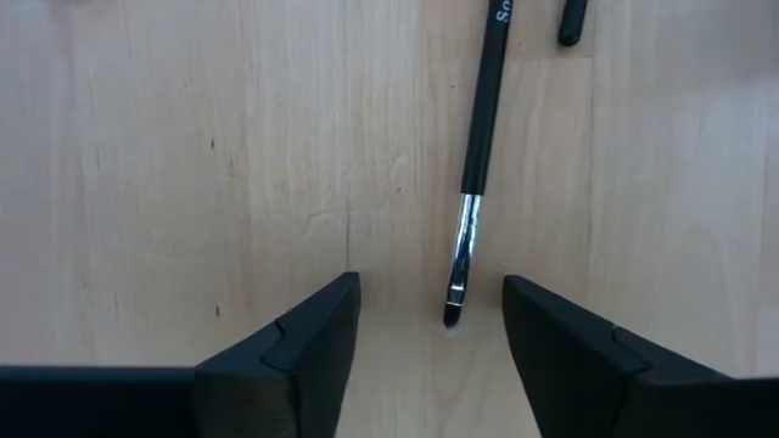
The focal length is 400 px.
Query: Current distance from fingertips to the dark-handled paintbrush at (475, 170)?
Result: 3.8 cm.
